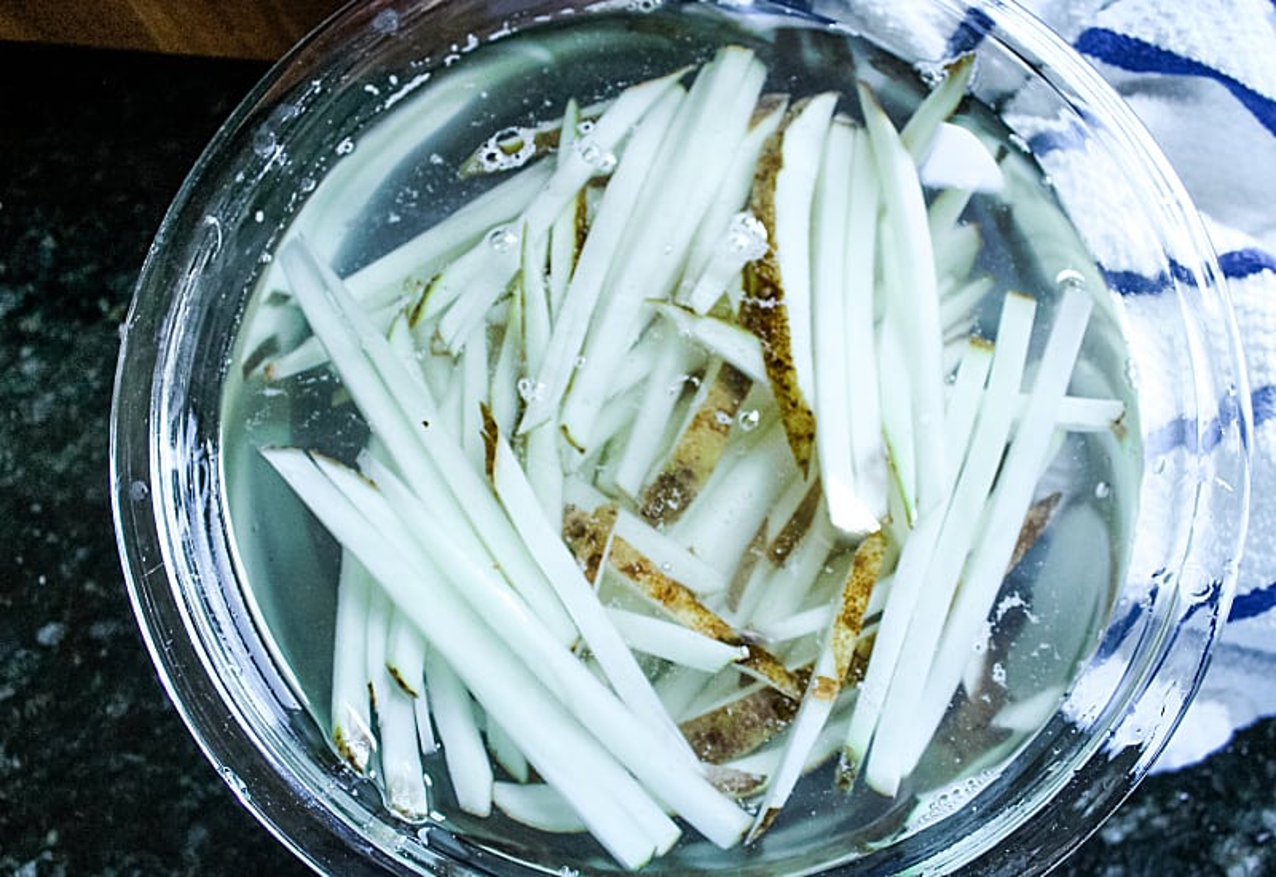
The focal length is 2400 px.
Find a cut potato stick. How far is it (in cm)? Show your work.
Location: (999, 523)
Edge pixels: (903, 772), (1085, 289)
Size in pixels = √((1085 − 903)² + (772 − 289)²) = 516 px
Physical size ≈ 10.2 cm
Depth = focal length × physical size / size in pixels = 2400 × 10.2 / 516 = 47.4 cm
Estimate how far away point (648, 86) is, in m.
0.490
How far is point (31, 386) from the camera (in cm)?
53.0
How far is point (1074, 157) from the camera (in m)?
0.500
